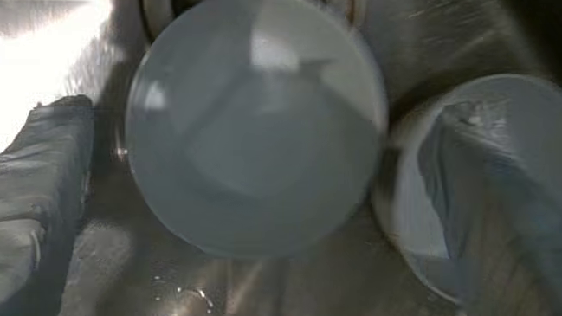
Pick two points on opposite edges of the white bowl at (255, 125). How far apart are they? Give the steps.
True size ≈ 12.8 cm
Edge pixels: (130, 94), (377, 156)
Size in pixels = √((377 − 130)² + (156 − 94)²) = 255 px
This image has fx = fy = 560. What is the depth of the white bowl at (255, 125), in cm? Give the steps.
Distance = focal length × true size ÷ size in pixels = 560 × 12.8 ÷ 255 = 28.1 cm
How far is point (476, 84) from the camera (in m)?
0.30
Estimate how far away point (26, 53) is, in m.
0.27
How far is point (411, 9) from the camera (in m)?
0.31
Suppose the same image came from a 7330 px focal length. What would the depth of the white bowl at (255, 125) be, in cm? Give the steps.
Distance = focal length × true size ÷ size in pixels = 7330 × 12.8 ÷ 255 = 367.9 cm
